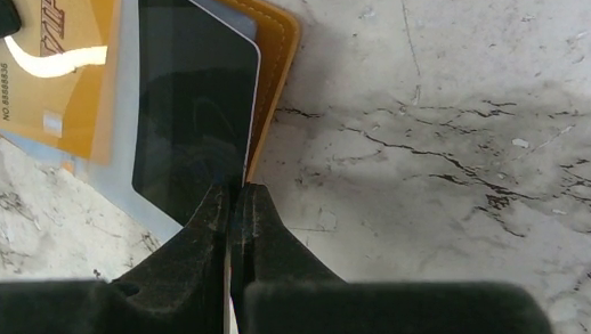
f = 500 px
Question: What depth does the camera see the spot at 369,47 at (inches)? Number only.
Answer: 5.4

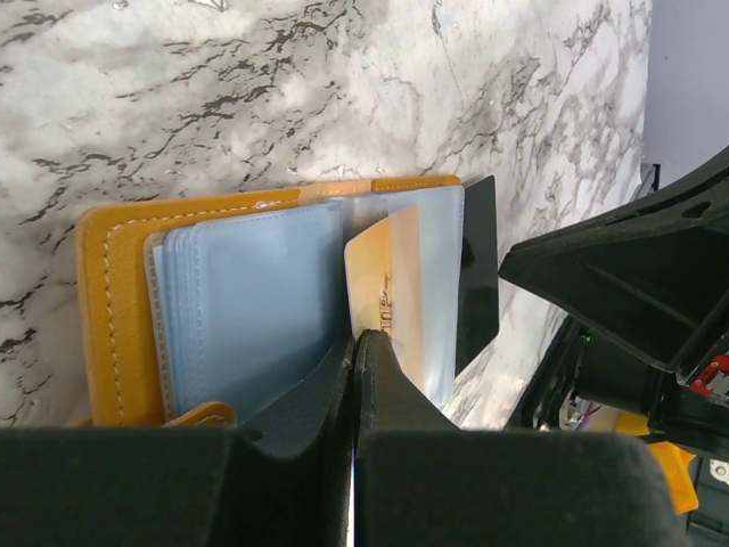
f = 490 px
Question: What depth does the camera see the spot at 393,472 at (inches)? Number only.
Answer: 1.2

